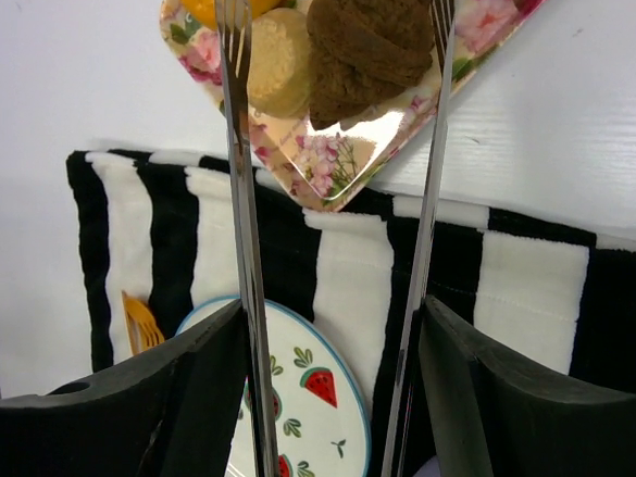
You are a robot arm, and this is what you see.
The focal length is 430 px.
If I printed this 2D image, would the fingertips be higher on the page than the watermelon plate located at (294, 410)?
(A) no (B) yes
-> (B) yes
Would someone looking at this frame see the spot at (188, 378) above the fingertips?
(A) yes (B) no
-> (B) no
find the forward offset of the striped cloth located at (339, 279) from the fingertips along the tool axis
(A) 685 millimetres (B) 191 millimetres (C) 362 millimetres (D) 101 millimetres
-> (D) 101 millimetres
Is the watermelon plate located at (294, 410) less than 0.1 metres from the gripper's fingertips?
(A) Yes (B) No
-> (B) No
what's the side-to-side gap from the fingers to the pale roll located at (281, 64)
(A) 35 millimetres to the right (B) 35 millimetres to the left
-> (B) 35 millimetres to the left
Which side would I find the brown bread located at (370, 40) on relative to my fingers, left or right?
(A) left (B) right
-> (B) right
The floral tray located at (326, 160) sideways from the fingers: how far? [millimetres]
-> 10 millimetres to the left.
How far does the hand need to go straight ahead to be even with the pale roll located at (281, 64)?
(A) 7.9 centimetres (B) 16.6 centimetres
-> (B) 16.6 centimetres
